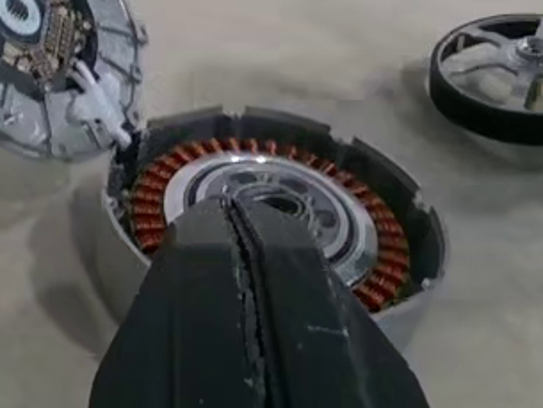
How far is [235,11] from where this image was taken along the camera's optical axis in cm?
33.4

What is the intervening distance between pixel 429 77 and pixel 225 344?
10.24 inches

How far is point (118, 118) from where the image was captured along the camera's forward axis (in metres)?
0.19

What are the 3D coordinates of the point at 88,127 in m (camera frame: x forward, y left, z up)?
(0.183, 0.050, 0.021)

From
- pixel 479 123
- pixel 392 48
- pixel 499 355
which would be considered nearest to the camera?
pixel 499 355

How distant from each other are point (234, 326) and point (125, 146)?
13.1 cm

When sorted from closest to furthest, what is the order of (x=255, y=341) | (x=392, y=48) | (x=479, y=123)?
(x=255, y=341) < (x=479, y=123) < (x=392, y=48)

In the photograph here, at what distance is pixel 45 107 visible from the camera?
172mm

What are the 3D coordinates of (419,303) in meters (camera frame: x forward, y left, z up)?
(0.172, -0.034, -0.023)

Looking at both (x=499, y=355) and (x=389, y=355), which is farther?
(x=499, y=355)

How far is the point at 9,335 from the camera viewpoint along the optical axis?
16.0 centimetres

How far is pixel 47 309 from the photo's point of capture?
0.17m

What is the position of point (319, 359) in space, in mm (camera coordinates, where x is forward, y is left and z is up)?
(68, -4, -14)

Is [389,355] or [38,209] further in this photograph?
[38,209]

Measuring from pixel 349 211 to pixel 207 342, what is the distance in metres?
0.14

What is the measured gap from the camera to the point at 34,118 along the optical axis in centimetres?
16.7

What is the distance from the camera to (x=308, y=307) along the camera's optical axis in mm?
73

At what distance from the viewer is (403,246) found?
0.20m

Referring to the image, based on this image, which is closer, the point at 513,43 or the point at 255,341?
the point at 255,341

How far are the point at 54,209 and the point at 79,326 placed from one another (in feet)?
0.15

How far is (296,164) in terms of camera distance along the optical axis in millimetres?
212

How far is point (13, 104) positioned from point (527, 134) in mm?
199

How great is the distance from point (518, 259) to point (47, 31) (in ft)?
0.52
